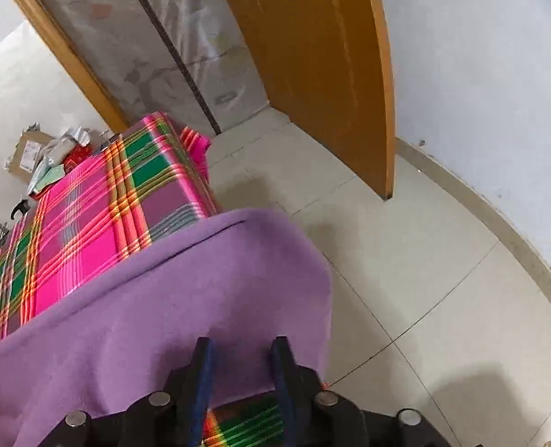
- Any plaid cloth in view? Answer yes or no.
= Yes
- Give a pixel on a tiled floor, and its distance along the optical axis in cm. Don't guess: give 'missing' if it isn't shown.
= 426,272, 81 centimeters
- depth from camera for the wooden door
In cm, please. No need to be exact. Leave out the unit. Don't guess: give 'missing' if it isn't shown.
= 90
